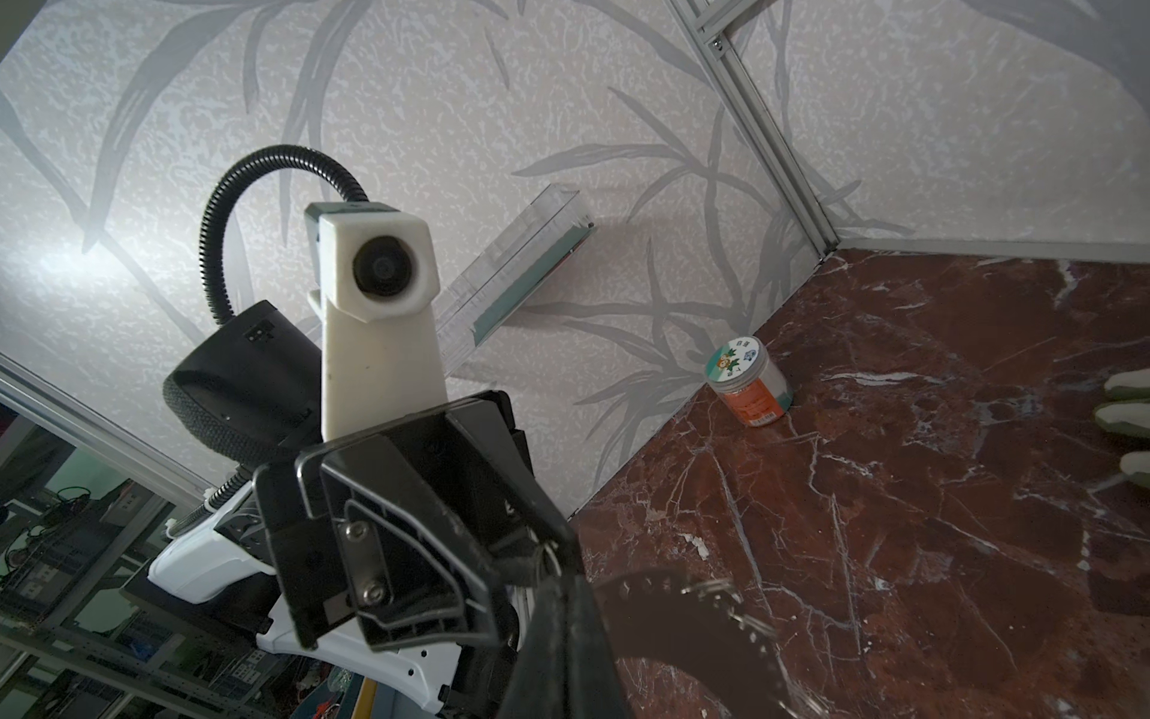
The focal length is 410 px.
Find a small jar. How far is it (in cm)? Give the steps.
Location: (744, 378)
Edges: (724, 401), (774, 364)
Size in pixels = √((774 − 724)² + (401 − 364)²) = 62 px
Real size ≈ 7.7 cm
Depth = focal length × real size / size in pixels = 410 × 7.7 / 62 = 50.9 cm
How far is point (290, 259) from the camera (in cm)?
59.9
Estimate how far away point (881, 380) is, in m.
0.473
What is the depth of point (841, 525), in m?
0.404
